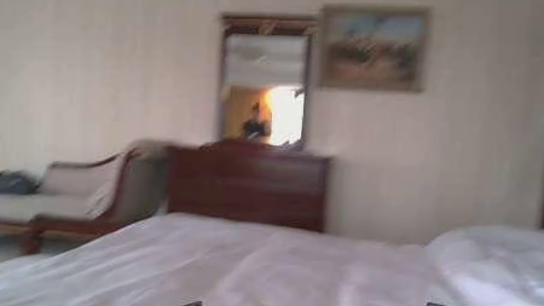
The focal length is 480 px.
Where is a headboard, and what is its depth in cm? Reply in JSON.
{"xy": [243, 182], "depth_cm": 322.9}
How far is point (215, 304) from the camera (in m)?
0.909
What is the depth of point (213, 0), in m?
3.571
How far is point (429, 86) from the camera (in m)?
3.421
